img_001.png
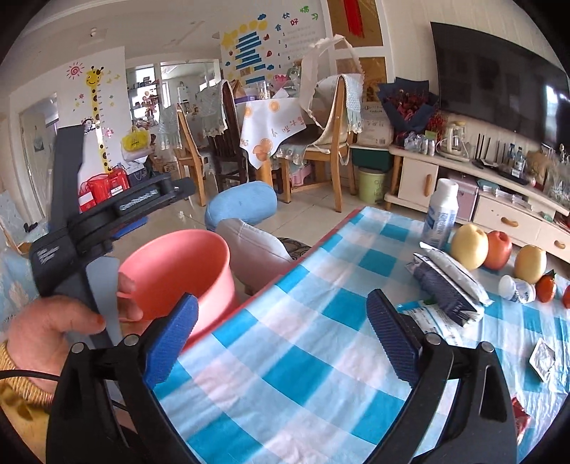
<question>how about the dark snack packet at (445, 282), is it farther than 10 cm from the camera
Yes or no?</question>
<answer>yes</answer>
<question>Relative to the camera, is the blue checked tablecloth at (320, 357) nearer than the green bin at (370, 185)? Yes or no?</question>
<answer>yes</answer>
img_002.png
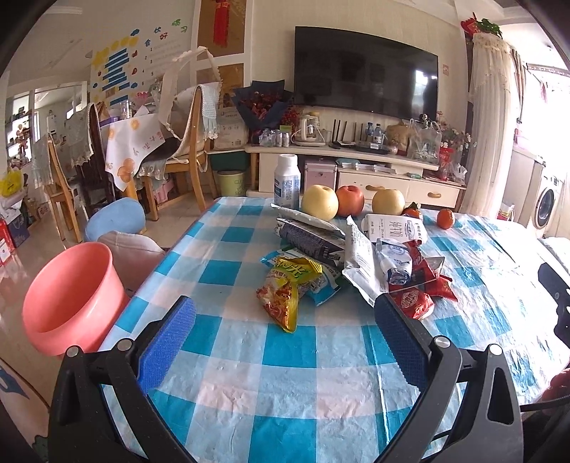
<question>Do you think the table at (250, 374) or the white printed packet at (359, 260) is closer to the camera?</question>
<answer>table</answer>
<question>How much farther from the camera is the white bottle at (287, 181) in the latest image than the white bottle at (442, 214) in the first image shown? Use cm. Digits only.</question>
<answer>14.3</answer>
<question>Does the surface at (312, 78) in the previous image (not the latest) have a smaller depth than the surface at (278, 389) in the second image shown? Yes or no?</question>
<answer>no</answer>
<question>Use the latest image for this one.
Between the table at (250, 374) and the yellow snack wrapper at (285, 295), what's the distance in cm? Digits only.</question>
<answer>9.6</answer>
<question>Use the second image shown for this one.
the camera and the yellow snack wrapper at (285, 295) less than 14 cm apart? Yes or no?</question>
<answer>no</answer>
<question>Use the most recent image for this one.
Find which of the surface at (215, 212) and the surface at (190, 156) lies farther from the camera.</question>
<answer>surface at (190, 156)</answer>
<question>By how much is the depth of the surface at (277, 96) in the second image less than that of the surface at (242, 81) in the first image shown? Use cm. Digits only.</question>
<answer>69.0</answer>
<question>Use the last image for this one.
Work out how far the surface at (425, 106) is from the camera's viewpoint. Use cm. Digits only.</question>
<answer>132.4</answer>
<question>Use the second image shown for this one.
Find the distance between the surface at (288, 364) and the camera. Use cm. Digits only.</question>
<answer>18.8</answer>
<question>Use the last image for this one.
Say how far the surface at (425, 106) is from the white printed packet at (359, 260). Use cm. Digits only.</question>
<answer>188.2</answer>
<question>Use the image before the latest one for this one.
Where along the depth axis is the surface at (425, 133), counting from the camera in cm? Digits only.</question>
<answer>110.4</answer>
